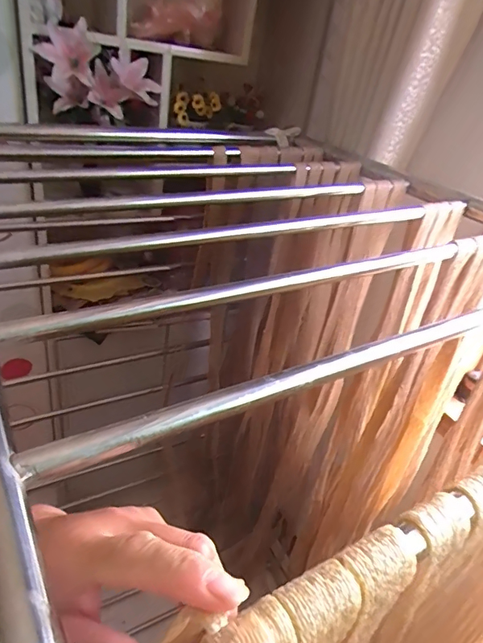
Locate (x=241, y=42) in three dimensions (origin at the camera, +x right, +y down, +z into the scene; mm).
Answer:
(1, -657, 1067)

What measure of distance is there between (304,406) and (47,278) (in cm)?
62.7

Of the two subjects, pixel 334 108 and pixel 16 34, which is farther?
pixel 334 108

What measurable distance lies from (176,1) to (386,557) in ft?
3.853

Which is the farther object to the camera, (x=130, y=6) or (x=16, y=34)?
(x=130, y=6)

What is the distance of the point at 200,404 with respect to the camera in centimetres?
28.1

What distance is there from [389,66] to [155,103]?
52.5 cm

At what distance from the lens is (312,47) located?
1252 millimetres

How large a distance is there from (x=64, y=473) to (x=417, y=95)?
0.925 metres

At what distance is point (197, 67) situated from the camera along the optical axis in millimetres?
1159

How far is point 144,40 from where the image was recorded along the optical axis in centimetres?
101.1

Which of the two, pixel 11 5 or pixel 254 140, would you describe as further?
pixel 254 140

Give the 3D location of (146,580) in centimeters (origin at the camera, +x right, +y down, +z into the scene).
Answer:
(-3.8, 10.4, 18.2)

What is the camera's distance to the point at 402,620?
0.255 meters

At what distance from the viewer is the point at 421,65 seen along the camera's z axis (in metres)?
0.838

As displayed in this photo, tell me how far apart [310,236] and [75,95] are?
1.997ft

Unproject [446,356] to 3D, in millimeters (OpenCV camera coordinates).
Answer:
(325, 56, 721)

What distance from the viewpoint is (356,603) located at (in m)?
0.192

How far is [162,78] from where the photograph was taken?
105.9 cm

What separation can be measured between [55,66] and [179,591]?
3.622 ft

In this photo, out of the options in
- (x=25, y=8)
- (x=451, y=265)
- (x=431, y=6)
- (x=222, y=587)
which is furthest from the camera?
(x=25, y=8)

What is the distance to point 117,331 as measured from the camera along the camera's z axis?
1314mm

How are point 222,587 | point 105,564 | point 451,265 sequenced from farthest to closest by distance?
point 451,265
point 105,564
point 222,587
